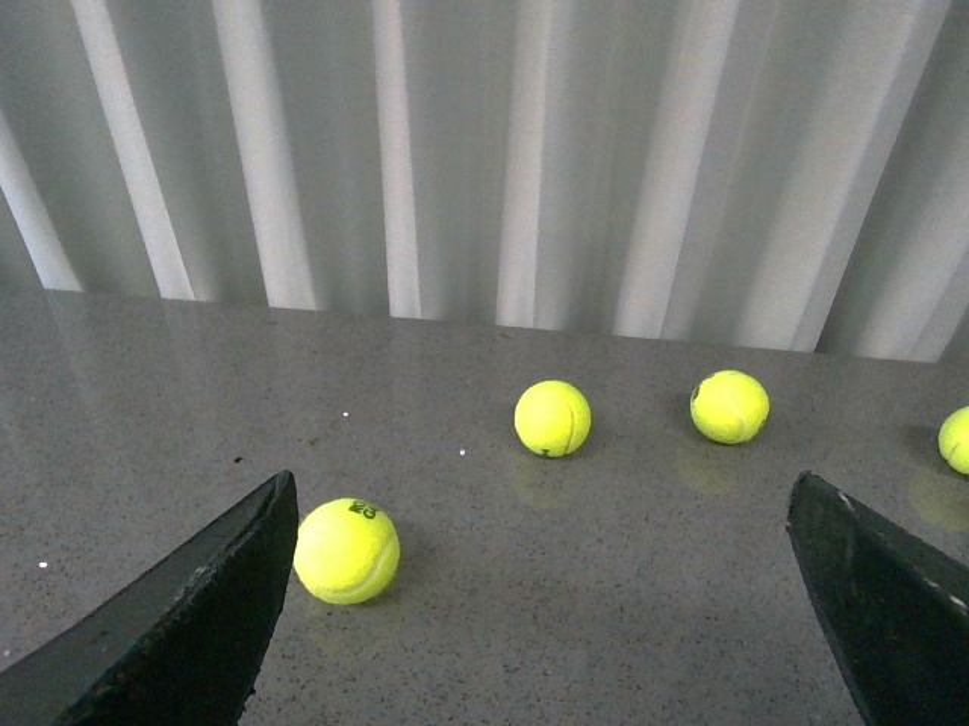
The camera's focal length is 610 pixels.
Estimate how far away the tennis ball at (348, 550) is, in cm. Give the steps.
Actual size ≈ 6.4 cm
Edges: (338, 604), (358, 500)
Size in the image = √((358 − 338)² + (604 − 500)²) = 106 px
Distance = focal length × actual size / size in the image = 610 × 6.4 / 106 = 36.8 cm
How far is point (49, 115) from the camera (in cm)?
66.9
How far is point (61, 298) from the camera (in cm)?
75.9
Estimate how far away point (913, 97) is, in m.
0.600
